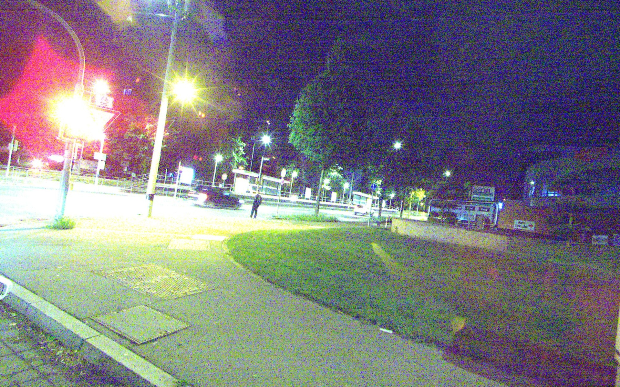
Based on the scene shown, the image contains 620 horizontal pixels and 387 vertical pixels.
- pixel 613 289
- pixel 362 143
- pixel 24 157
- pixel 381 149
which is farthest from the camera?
pixel 24 157

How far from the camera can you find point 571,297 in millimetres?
4918

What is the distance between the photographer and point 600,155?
4034 centimetres

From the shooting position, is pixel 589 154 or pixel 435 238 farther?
pixel 589 154

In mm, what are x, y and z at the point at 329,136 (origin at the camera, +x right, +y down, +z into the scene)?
(1394, -4844, 24520)

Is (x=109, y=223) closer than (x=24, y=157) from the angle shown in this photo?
Yes

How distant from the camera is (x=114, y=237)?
7.77 metres

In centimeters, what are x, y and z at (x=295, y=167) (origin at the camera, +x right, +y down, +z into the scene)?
(-373, -762, 7356)

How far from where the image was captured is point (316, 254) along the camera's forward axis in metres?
6.64

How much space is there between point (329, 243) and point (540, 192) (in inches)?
2180

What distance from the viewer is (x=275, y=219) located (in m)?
21.4

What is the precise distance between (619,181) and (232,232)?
61.8m

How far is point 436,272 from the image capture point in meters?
5.60

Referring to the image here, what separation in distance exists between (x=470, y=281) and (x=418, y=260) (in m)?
1.03

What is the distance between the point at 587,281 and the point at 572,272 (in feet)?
1.36

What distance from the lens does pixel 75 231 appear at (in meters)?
8.31

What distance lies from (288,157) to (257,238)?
211ft

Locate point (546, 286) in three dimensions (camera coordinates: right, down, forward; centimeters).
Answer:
(387, 134, 524)

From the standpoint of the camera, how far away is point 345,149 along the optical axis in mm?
22989

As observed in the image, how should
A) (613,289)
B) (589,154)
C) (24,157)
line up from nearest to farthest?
(613,289) → (589,154) → (24,157)

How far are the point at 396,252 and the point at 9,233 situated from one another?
853 cm

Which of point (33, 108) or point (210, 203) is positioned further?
point (33, 108)

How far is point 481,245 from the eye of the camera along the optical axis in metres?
7.56
